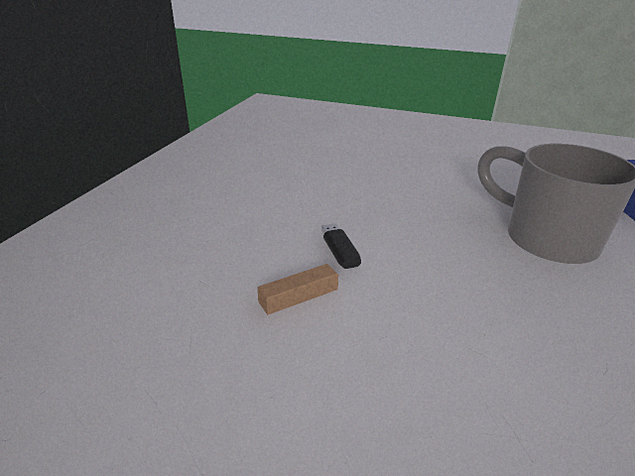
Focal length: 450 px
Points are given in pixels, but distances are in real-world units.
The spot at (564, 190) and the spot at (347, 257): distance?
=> 15.0 cm
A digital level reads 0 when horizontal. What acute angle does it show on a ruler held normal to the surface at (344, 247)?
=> 90 deg
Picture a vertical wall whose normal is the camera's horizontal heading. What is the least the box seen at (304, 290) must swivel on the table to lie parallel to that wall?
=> 30 deg
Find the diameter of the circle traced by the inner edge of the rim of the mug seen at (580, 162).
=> 6.9 cm
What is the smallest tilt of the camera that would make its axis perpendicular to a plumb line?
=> 33 deg
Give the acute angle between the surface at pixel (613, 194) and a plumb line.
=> 2 deg
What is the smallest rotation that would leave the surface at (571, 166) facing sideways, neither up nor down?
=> 2 deg
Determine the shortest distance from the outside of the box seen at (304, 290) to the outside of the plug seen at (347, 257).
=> 1.4 cm
